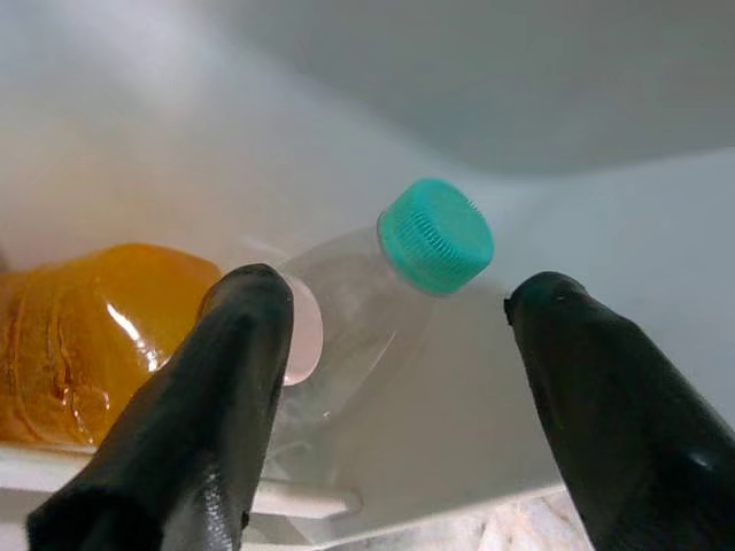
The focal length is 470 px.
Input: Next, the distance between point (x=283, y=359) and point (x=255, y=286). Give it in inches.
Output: 0.6 in
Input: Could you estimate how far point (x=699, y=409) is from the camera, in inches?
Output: 2.4 in
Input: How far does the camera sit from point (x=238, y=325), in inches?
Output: 2.9 in
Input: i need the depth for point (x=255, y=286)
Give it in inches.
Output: 3.4 in
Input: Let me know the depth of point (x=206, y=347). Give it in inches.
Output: 2.6 in
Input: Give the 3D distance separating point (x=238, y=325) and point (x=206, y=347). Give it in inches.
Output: 0.3 in
